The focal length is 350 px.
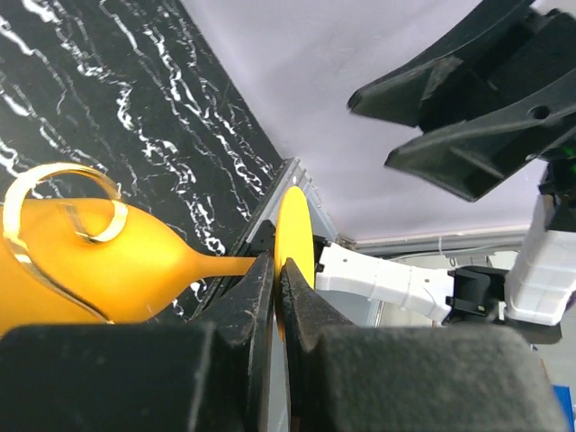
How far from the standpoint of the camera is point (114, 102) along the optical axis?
0.466m

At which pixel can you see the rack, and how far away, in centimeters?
[66,183], 40.4 centimeters

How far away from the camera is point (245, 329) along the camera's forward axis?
7.3cm

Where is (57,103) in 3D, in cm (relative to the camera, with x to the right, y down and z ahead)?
(-26.2, -13.4, 40.7)

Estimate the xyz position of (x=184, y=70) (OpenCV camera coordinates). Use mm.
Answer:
(-159, -240, 570)

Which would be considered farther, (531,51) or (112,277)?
(531,51)

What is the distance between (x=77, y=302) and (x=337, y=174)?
2.210 feet

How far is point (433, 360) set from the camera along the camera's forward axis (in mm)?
31

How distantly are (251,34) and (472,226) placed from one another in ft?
1.938

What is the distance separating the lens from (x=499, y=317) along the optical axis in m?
0.466

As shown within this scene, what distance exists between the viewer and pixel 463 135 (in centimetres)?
18.7

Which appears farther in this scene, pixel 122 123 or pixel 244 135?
pixel 244 135

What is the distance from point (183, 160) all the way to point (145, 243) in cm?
39.6

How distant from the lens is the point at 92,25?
1.489 ft

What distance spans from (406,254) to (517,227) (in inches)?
9.12

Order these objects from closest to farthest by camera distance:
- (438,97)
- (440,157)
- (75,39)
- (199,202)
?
(440,157), (438,97), (75,39), (199,202)

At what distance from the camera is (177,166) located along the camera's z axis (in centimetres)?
53.6

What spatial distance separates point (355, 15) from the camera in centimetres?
53.7
